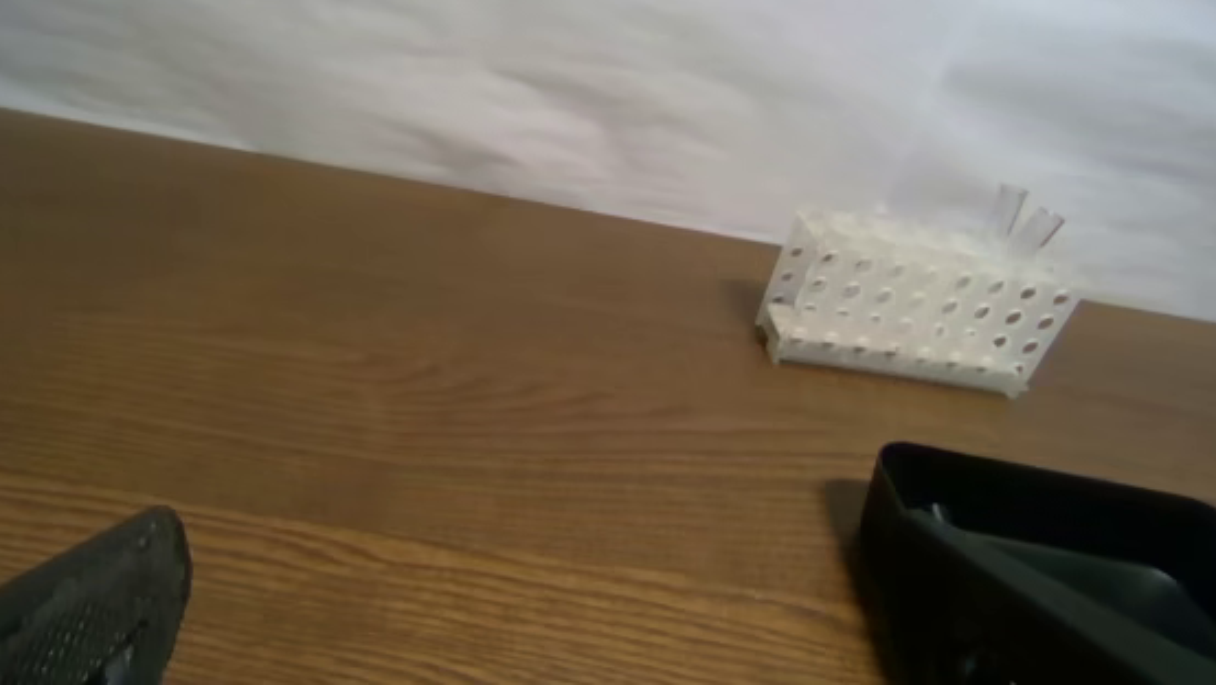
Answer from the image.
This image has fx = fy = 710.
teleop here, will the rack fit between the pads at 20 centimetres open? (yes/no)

Yes

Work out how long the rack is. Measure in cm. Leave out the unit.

18.9

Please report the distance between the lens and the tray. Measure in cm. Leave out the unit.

34.8

